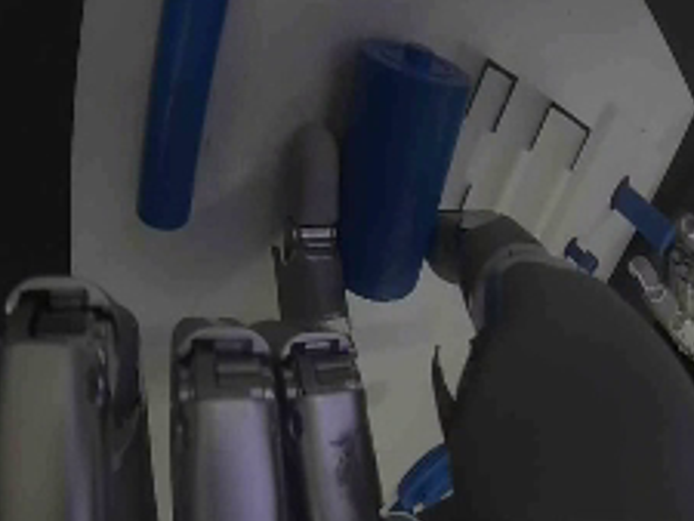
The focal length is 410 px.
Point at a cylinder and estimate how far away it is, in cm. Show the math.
Pixel: (408, 103)
Endpoints: (343, 163), (444, 180)
Size in pixels = √((444 - 343)² + (180 - 163)²) = 102 px
Real size ≈ 2.7 cm
Depth = focal length · real size / size in pixels = 410 · 2.7 / 102 = 10.9 cm
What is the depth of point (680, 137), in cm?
27.5
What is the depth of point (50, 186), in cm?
8.4
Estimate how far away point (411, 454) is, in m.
0.290
